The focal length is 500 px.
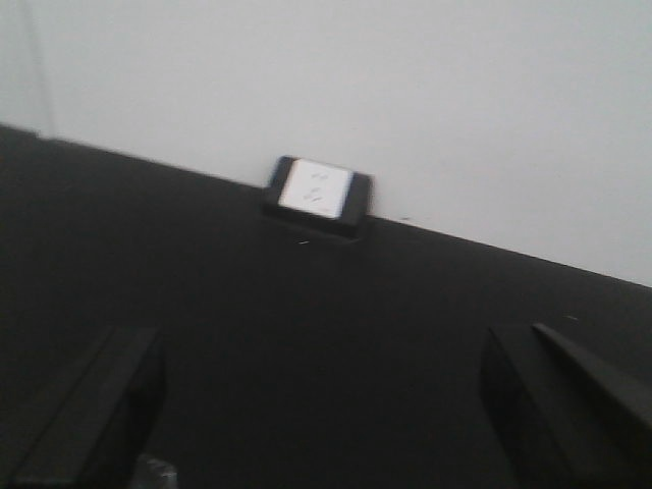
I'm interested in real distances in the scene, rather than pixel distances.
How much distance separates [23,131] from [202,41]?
40.4 centimetres

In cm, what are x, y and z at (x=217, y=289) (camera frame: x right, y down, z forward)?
(-12.3, 7.1, 57.3)

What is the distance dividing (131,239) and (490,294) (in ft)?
1.499

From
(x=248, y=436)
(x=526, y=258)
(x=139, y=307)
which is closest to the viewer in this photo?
(x=248, y=436)

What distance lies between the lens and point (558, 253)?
711mm

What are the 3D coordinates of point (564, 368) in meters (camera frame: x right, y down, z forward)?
(0.046, 0.027, 0.096)

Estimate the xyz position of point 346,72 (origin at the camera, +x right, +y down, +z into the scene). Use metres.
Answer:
(0.029, -0.211, 0.682)

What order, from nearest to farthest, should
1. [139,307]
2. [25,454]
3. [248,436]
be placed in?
[25,454] → [248,436] → [139,307]

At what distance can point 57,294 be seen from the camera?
53.4 centimetres

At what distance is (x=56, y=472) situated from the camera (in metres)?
0.070

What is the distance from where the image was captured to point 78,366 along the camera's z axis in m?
0.097

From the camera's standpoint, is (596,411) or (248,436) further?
(248,436)

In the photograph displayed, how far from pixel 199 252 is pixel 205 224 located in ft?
0.223

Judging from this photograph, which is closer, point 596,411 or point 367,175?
point 596,411

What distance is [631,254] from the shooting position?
26.84 inches

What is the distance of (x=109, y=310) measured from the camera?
0.524m

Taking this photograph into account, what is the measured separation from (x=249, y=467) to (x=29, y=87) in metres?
0.754

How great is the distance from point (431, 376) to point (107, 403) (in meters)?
0.455

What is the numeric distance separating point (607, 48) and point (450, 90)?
18.0 centimetres

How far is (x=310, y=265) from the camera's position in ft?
2.085

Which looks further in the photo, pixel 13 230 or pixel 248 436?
pixel 13 230

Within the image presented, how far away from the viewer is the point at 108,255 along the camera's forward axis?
606mm

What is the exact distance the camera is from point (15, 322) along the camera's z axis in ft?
1.617
